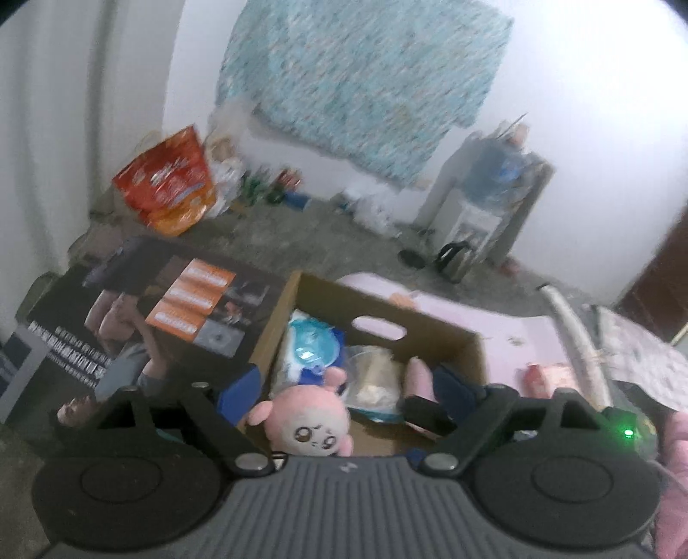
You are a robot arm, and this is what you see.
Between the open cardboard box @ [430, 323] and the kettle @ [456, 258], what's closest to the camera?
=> The open cardboard box.
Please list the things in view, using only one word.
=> Clutter
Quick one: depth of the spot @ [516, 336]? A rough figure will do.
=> 27 in from the camera.
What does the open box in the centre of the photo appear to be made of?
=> The open box appears to be made of brown cardboard.
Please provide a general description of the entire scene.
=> The photo shows a cluttered room with a bare floor and pale walls, viewed from above a dark gripper. An open box holding a pink plush toy and several packaged items stands in the centre, beside a large dark printed carton. In the background are a patterned blue cloth on the wall, a red bag and a large blue water bottle.
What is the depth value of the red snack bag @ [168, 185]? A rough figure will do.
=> Somewhere near 45 in.
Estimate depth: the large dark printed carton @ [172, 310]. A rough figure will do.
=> Around 20 in.
